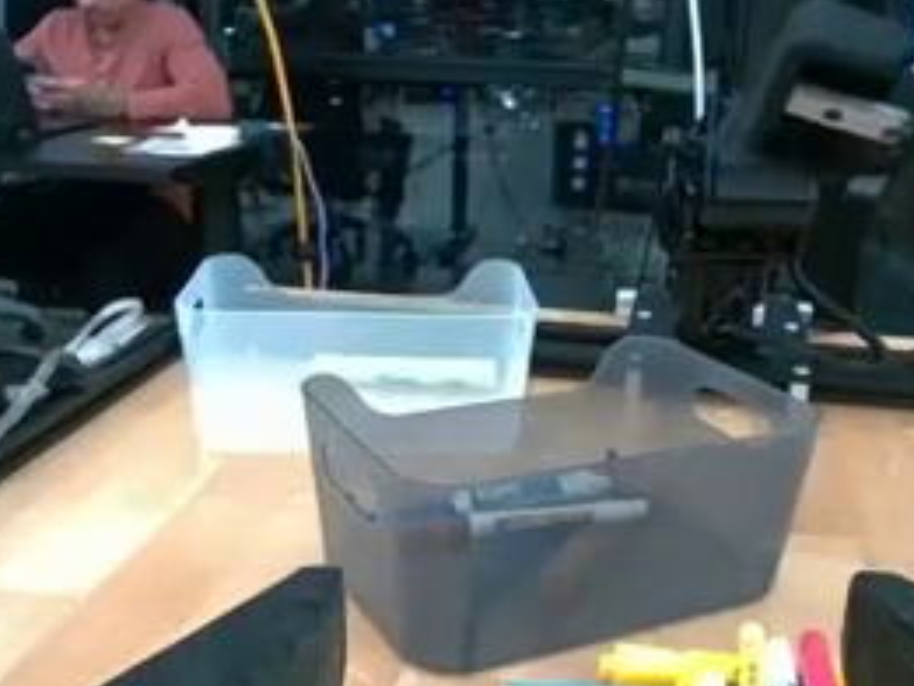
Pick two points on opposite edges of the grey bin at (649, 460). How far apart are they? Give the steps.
Real span ~ 19.9 cm
Edges: (324, 532), (803, 472)
Apparent span = sqrt((803 - 324)**2 + (532 - 472)**2) = 483 px
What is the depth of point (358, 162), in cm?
347.2
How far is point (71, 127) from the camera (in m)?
2.350
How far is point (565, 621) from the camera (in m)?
0.439
